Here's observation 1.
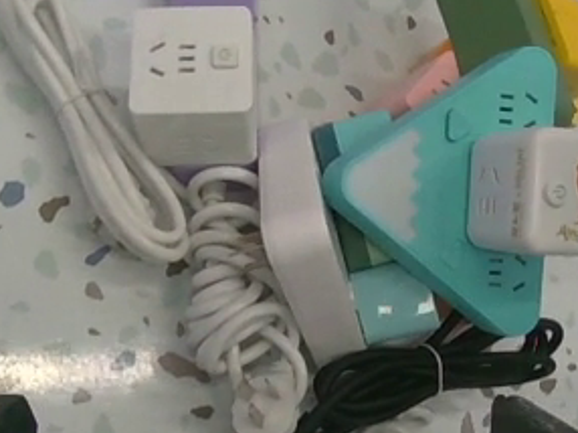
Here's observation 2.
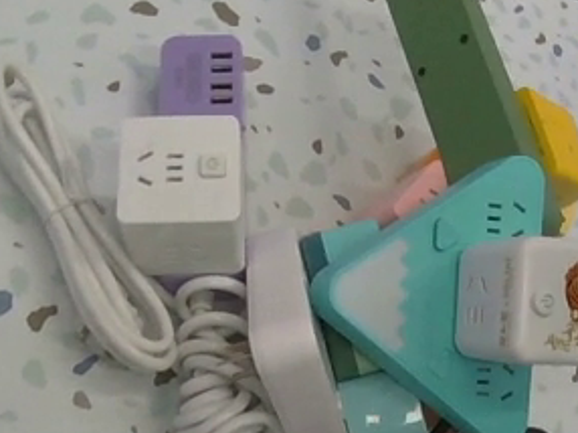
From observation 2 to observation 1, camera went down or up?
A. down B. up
A
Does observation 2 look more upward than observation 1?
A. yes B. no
A
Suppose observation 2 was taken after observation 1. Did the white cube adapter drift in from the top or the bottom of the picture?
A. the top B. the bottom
A
